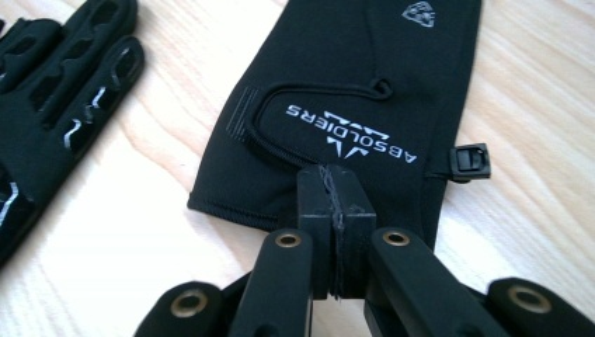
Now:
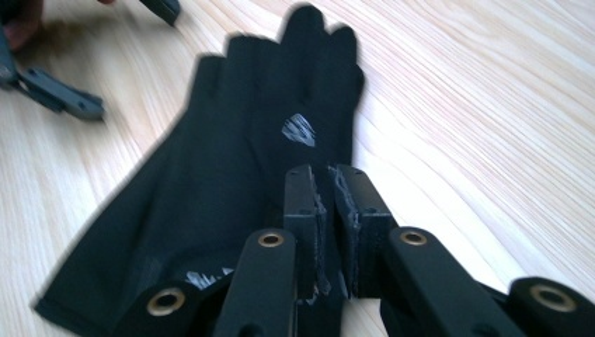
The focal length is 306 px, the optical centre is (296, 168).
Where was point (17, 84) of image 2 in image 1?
moved
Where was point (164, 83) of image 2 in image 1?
out of view
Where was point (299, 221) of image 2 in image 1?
on the gripper
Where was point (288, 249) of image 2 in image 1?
on the gripper
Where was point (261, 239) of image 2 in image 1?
on the gripper
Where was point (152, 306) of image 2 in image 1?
on the gripper
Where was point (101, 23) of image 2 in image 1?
out of view
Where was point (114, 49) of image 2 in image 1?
out of view
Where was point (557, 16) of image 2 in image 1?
out of view
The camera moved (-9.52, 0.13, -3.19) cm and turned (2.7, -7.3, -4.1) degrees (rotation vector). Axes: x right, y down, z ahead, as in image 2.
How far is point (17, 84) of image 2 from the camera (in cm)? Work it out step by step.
Match in image 1: it moved, so can't triangulate
Depth ≈ 16.8 cm
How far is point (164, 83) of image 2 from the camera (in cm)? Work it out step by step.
Match in image 1: out of view, so can't triangulate
Depth ≈ 21.0 cm
